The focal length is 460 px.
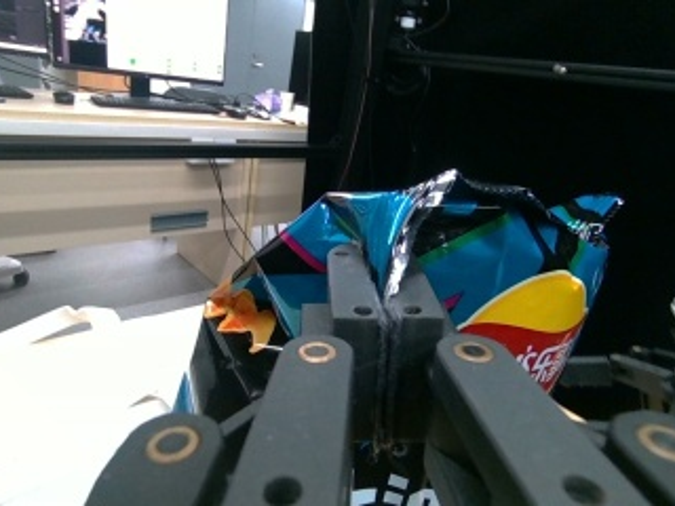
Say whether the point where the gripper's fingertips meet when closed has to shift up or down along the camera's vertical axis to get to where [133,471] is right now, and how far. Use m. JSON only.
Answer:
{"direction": "down", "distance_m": 0.017}

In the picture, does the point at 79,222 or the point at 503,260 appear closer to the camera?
the point at 503,260

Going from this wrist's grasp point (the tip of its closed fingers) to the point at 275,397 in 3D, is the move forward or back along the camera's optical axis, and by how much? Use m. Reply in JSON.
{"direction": "back", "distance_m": 0.052}

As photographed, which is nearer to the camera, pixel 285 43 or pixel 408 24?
pixel 408 24

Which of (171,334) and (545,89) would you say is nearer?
(171,334)

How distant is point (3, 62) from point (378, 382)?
195.5cm

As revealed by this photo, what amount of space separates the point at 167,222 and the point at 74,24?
67.4 centimetres

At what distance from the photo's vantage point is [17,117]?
1141 mm

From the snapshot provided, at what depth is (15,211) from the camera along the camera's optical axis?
1.231m

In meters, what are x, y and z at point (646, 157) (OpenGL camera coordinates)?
(0.709, 0.221, -1.074)

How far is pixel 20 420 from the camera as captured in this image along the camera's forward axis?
0.356m

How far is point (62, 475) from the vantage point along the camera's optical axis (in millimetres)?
347

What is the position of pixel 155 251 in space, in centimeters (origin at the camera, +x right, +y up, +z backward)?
(-86.3, 0.5, -212.9)

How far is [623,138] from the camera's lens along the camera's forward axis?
1.096 meters

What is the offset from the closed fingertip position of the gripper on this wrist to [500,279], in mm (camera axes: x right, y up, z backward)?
(41, 0, -16)

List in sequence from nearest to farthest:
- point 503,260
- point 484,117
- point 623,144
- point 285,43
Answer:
point 503,260, point 623,144, point 484,117, point 285,43

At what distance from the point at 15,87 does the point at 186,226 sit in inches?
27.50

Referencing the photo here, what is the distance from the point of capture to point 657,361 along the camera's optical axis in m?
0.384

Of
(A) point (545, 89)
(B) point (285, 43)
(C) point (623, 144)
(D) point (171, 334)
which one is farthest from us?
(B) point (285, 43)

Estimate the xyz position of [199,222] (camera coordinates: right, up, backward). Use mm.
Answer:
(-495, 110, -1621)

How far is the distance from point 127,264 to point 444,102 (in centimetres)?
145.1

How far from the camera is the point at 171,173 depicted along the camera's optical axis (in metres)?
1.480

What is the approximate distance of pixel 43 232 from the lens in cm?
129.8

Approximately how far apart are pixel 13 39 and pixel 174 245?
1.104 meters

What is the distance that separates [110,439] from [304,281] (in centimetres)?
32.9

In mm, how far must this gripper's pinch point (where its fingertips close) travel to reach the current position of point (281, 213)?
1753

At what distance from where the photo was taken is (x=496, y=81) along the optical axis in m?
1.291
